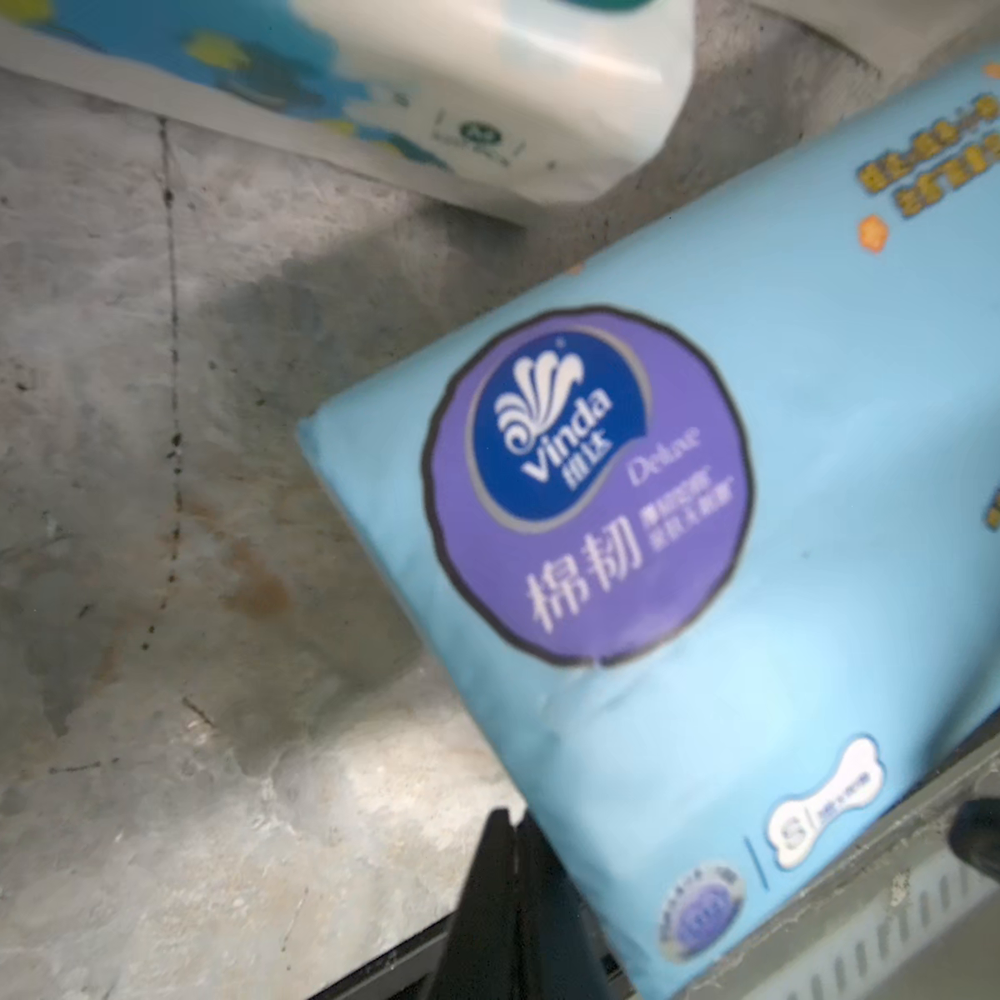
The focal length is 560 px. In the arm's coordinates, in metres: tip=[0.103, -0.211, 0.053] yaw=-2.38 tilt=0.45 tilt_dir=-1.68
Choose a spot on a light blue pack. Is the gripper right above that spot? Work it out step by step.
Light blue pack: pixel (746, 502)
Going straight down, the gripper lands at: (449, 692)
Gap right in the image ~ 0.031 m
Gap up in the image ~ 0.053 m
Image right, in the arm's axes = (cos(yaw), sin(yaw)) = (cos(-2.38), sin(-2.38)) = (-0.724, -0.690)
Image up, in the arm's axes = (-sin(yaw), cos(yaw)) = (0.690, -0.724)
Move = gap right * image right + gap up * image up = 0.031 * (-0.724, -0.690) + 0.053 * (0.690, -0.724) = (0.014, -0.060) m
Target = tip + move = (0.103, -0.211) + (0.014, -0.060) = (0.117, -0.271) m
Distance to move = sqrt(0.014**2 + (-0.060)**2) = 0.062 m
Lined up (within 0.02 m)? 0.062 >= 0.02, so no
